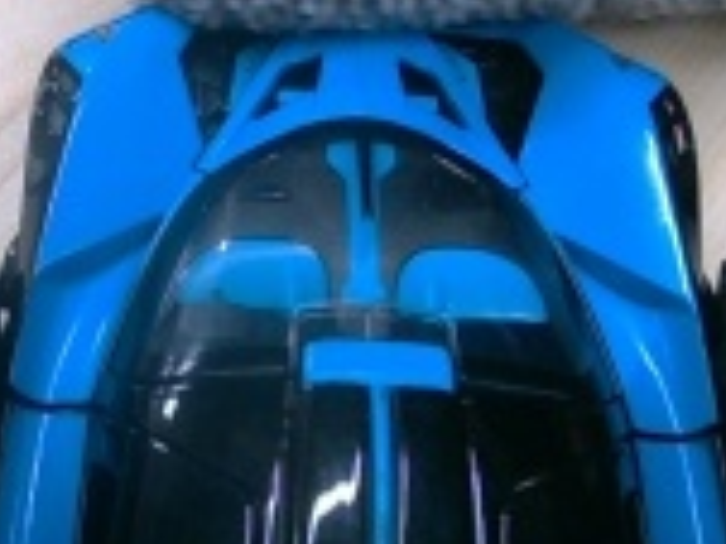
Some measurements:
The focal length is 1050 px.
what depth is the spot at (449,2) at
In millimeters, please. Leave out the unit. 102
Where along the depth axis is the toy car located at (353,430), counting from the camera? In millimeters, please. Leave out the unit. 70
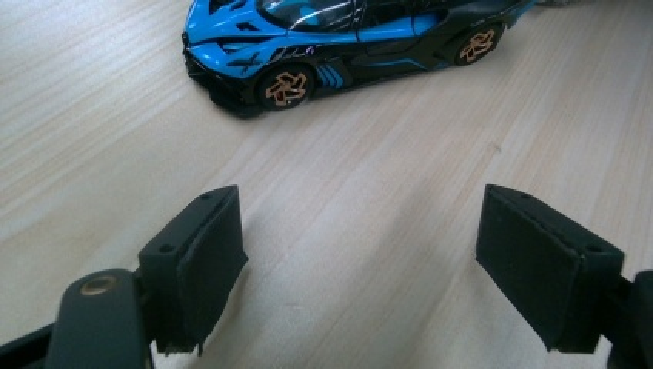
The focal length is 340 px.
what depth is the car located at (347,39) at
In millimeters, please. Leave out the unit. 127
Where along the depth axis is the spot at (307,254), counting from the camera? In millimeters, please. Leave out the unit. 111
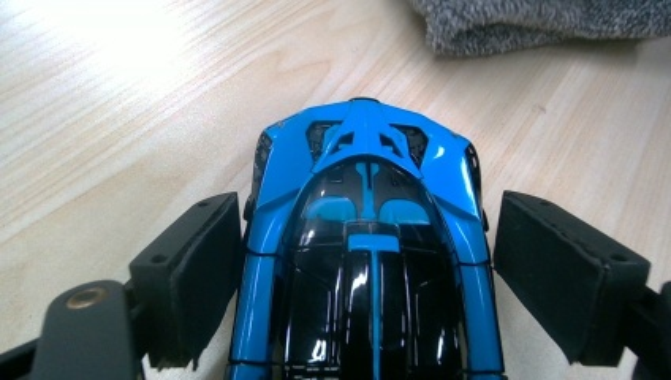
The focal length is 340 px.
what depth is the blue toy car located at (367,230) at
In millimeters, please. Leave out the unit. 78
Where along the depth axis is the spot at (504,160), counting from the camera? In millimeters, please. Leave out the unit. 135
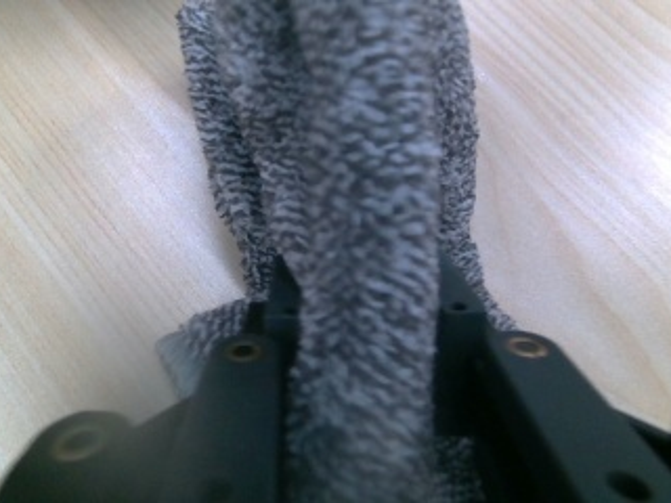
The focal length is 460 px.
what depth is the spot at (600,413) at
In millimeters, please. Leave out the unit. 58
Where along the depth axis is the cloth located at (365,200), counting from the camera? In millimeters, please. Leave out the unit. 70
